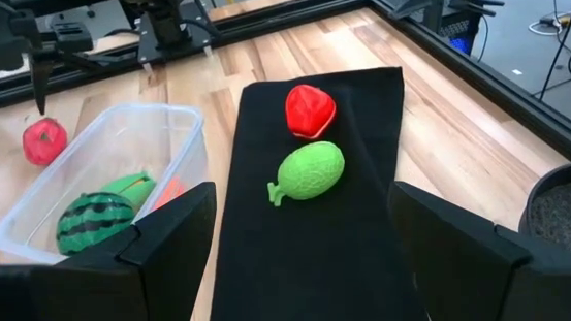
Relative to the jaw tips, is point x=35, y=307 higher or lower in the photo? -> Point x=35, y=307 is lower in the photo.
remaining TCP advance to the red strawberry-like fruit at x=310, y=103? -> That'd be 26.7 cm.
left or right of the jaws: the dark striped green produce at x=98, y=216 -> Left, I think.
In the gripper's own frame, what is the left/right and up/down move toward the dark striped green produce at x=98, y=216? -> Move 14.9 cm to the left and 9.2 cm down.
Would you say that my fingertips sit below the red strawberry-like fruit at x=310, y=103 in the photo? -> Yes.
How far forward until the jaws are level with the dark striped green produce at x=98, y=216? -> Around 12.6 cm to go.
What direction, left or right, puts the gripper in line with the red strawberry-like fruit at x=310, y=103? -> Right.
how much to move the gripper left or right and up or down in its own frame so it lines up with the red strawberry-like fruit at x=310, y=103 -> Aligning the claw with the red strawberry-like fruit at x=310, y=103 in the end effector's frame takes 2.6 cm to the right and 4.0 cm down.
